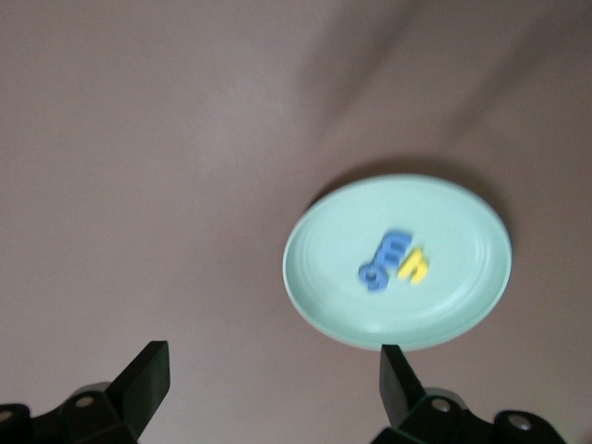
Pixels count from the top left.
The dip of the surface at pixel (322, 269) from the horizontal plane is 9°.
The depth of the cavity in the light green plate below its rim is 0.9 inches.
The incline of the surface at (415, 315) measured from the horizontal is 16°.
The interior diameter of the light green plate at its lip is 7.5 inches.
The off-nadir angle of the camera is 33°.
